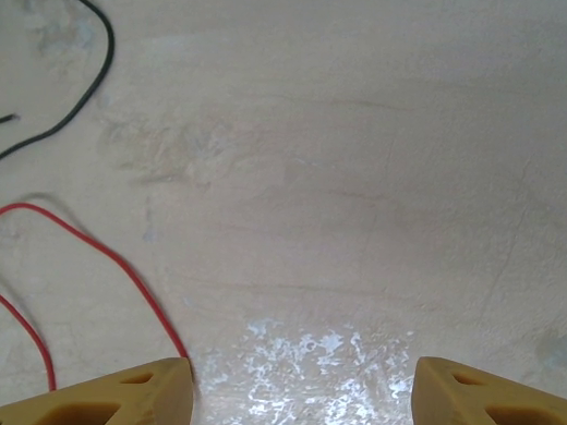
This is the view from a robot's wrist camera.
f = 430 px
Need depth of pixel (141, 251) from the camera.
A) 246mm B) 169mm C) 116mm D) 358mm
A)
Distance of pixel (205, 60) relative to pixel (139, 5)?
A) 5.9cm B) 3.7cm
A)
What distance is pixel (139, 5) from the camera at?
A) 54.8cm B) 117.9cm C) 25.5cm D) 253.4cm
C)
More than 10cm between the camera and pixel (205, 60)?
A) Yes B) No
A)
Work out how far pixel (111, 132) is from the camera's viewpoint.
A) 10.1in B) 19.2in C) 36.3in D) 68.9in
A)
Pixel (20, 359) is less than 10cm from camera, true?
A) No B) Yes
A)
